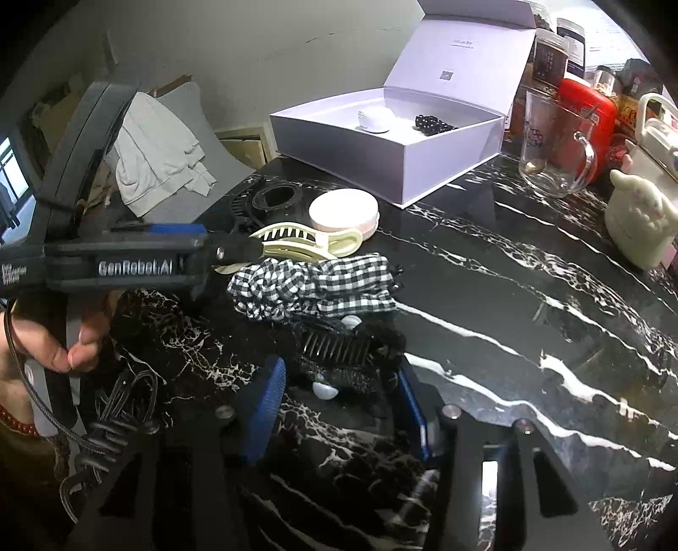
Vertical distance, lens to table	0.131 meters
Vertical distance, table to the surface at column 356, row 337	0.026 meters
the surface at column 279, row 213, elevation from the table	0.023 meters
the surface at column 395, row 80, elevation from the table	0.075 meters
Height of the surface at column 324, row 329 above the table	0.023 meters
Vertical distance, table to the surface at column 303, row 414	0.000 meters
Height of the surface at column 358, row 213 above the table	0.022 meters
